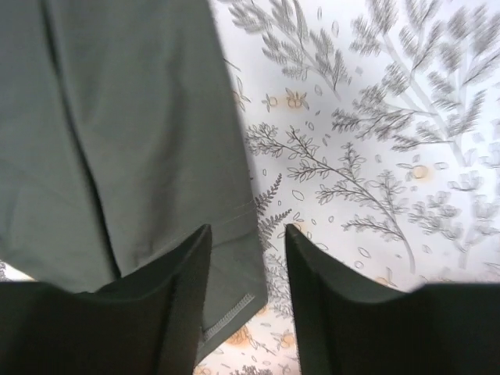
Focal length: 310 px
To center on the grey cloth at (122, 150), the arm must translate left.
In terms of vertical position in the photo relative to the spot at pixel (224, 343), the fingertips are further up.
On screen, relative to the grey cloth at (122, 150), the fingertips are lower.
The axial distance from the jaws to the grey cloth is 10 cm.
